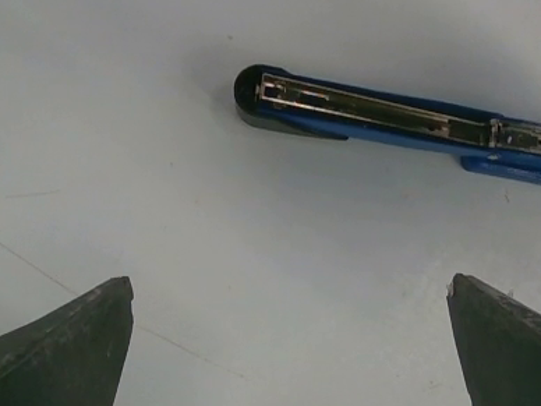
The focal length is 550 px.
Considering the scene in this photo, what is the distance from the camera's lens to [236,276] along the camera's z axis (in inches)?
11.36

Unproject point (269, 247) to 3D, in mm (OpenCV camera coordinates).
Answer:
(0, 24, 293)

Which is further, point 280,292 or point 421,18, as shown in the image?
point 421,18

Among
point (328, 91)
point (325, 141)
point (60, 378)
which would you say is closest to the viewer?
point (60, 378)

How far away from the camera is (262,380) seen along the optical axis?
286mm

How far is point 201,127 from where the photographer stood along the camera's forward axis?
0.957 ft

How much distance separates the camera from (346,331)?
0.296 m

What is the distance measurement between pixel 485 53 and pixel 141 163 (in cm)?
21.4

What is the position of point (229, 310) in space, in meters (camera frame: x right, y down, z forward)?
(-0.021, 0.056, 0.286)

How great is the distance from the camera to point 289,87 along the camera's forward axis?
274mm

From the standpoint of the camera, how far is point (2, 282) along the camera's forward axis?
0.268m

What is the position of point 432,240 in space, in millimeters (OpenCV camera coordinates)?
(94, 22, 310)

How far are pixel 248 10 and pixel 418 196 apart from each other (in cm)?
14.1

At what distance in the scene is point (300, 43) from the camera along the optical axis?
30.6 cm

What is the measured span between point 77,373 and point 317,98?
19.6 centimetres

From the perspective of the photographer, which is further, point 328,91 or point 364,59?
point 364,59

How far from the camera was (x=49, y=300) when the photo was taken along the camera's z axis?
272 mm

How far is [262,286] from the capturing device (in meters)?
0.290

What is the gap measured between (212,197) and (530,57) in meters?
0.215

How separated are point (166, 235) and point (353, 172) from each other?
10.8 cm

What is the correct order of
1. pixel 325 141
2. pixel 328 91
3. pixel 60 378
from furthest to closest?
pixel 325 141 → pixel 328 91 → pixel 60 378

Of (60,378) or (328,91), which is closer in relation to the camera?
(60,378)

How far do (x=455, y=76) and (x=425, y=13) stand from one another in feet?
0.135
